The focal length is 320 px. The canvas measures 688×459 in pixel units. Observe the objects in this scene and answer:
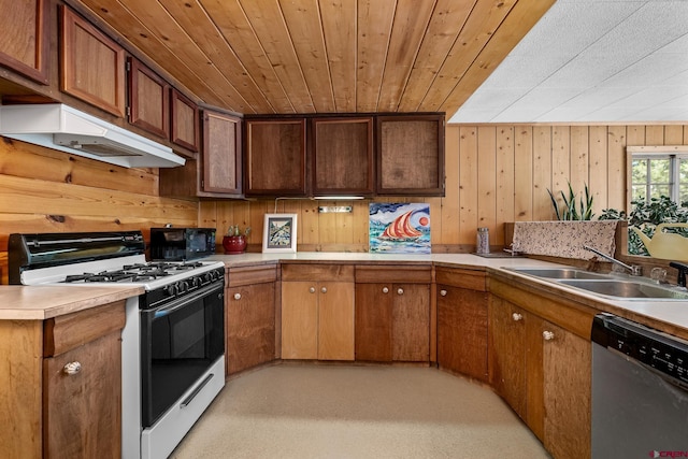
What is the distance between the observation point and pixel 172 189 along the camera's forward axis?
2561 mm

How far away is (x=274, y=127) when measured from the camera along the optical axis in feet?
9.39

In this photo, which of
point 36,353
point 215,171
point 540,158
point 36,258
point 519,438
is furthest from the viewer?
point 540,158

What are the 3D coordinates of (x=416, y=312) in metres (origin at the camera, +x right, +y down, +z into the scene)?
(0.57, 0.65, 2.56)

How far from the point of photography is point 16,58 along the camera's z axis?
1193 mm

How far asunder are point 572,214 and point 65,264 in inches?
149

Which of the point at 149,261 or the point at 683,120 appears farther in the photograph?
the point at 683,120

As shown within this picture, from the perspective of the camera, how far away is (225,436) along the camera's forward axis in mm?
1760

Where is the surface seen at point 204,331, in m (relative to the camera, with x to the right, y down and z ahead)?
(-0.84, 0.62, 1.97)

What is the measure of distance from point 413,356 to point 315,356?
781 millimetres

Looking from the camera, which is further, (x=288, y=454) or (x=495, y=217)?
(x=495, y=217)

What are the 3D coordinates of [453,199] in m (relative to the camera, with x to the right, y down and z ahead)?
(1.07, -0.29, 3.18)

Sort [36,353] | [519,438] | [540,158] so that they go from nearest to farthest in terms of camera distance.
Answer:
[36,353] → [519,438] → [540,158]

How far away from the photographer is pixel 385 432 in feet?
5.91

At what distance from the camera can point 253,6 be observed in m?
1.48

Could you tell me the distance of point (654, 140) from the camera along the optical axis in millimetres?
3184

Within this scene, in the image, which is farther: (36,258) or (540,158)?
(540,158)

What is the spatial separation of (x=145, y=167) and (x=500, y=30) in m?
2.41

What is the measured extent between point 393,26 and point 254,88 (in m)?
1.14

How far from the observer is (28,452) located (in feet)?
3.32

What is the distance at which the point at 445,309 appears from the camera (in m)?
2.49

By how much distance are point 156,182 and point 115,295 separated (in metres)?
1.55

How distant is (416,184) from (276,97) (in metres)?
1.35
